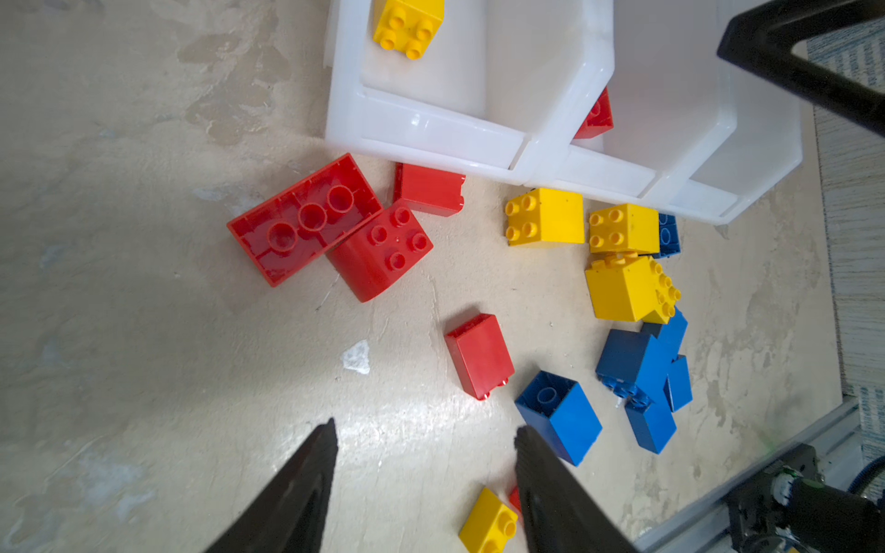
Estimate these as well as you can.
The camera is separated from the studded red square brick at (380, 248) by 16.1 centimeters.
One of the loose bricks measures 3.4 centimeters across.
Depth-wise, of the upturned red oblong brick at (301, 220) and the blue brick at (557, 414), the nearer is the upturned red oblong brick.
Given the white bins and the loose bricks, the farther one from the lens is the loose bricks.
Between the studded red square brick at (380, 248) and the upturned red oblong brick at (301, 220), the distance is 3.9 centimeters.
